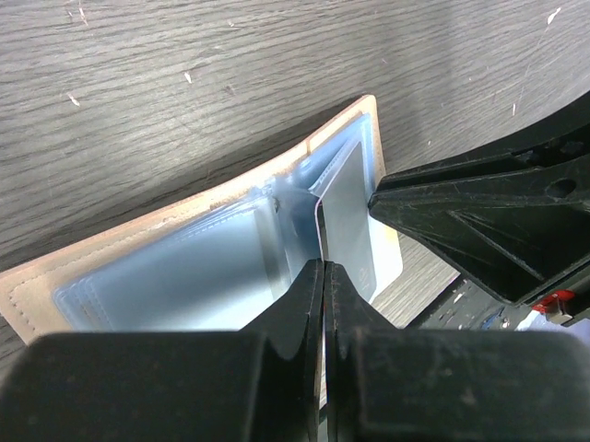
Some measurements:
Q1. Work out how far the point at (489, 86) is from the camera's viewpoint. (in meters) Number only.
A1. 0.254

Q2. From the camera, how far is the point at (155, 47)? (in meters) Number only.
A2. 0.125

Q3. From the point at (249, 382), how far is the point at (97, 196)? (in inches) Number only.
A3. 4.3

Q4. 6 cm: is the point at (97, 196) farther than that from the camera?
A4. yes

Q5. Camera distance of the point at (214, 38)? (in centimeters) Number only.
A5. 13.6

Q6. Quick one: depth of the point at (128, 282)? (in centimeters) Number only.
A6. 12.7

